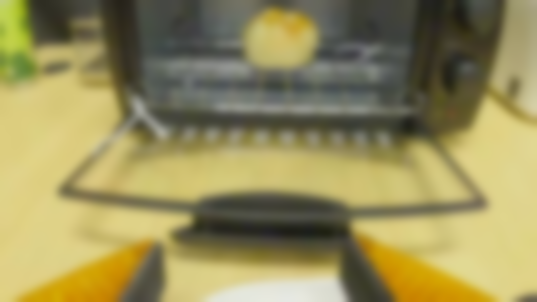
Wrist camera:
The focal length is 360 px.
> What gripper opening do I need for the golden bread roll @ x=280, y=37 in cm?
It's about 6.2 cm across.
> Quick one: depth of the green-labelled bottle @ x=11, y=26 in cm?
It's roughly 40.4 cm from the lens.
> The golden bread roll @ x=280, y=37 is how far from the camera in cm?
The golden bread roll @ x=280, y=37 sits about 28.0 cm away.
